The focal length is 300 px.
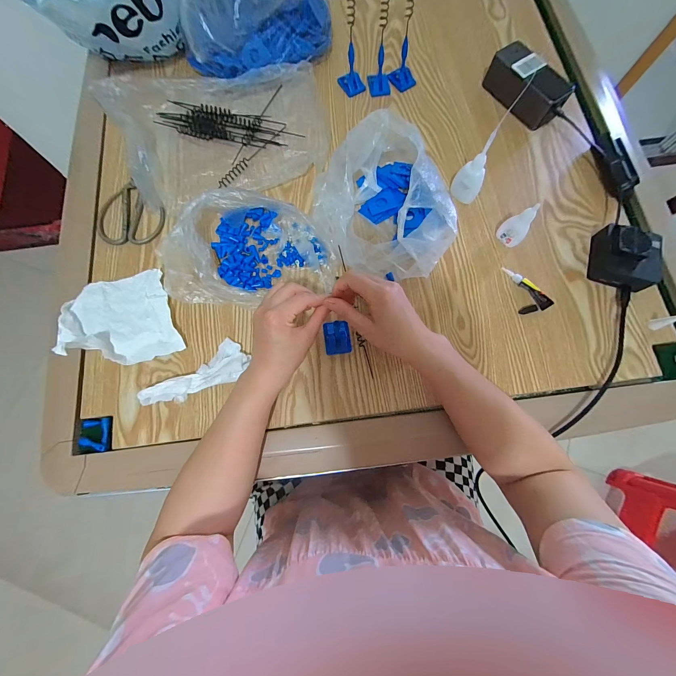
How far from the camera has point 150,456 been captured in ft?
1.829

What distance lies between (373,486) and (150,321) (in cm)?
41.4

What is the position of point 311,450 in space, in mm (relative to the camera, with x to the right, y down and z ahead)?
(-34, 143, 381)

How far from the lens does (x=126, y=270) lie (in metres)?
0.440

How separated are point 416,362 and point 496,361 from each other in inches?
5.81

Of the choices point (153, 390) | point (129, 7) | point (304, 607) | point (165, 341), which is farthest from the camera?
point (129, 7)

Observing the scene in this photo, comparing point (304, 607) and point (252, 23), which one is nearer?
point (304, 607)

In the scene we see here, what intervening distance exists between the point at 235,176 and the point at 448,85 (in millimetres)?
404

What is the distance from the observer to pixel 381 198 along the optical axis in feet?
1.489

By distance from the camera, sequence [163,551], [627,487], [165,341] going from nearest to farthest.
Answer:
[163,551]
[165,341]
[627,487]

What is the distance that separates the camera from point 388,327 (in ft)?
1.030

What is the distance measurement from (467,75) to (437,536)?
2.326 feet

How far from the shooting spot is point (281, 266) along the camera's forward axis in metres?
0.433

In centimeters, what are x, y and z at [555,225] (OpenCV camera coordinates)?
(33.1, -17.1, 45.6)

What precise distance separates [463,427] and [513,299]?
205 millimetres

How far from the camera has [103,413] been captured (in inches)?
15.09

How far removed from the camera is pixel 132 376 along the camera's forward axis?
0.394 metres

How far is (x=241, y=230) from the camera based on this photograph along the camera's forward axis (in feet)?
1.460

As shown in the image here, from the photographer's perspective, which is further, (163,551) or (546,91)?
(546,91)

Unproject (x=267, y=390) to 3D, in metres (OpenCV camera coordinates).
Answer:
(-0.076, 0.057, 0.323)

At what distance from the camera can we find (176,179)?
47.4cm

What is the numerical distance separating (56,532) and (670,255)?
2112mm

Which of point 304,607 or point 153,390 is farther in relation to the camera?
point 153,390
